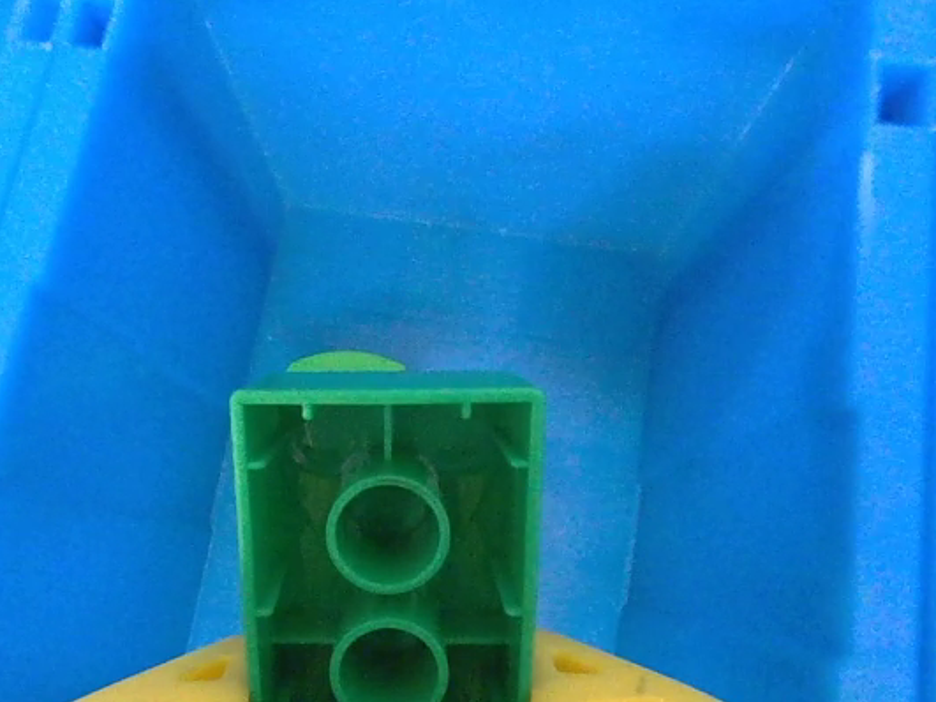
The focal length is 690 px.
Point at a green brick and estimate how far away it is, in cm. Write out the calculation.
Pixel: (371, 699)
Opposite edges: (244, 599), (533, 599)
Span in the image = 533 - 244 = 289 px
Physical span ~ 2.9 cm
Depth = focal length * physical span / span in the image = 690 * 2.9 / 289 = 6.9 cm
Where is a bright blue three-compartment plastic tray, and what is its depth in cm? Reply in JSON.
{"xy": [101, 201], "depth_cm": 13.1}
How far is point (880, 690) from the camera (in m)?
0.091
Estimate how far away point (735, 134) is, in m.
0.152
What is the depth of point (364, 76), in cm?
16.3
